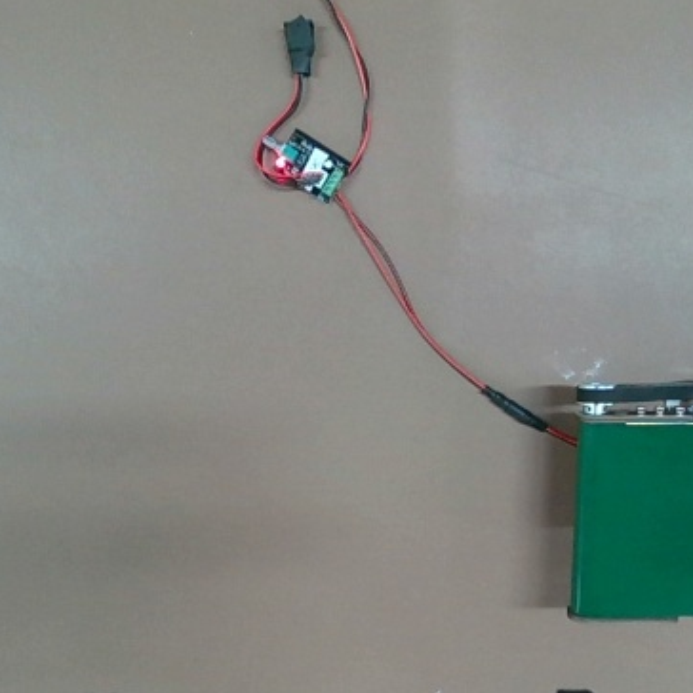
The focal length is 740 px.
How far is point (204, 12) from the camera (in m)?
0.54
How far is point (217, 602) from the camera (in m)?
0.63
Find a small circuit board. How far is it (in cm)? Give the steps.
Position in the image: (316, 166)
Edge pixels: (281, 146), (340, 185)
Apparent size = √((340 - 281)² + (185 - 146)²) = 71 px
Actual size ≈ 5.2 cm
Depth = focal length · actual size / apparent size = 740 · 5.2 / 71 = 54.2 cm
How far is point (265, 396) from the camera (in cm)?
59.4
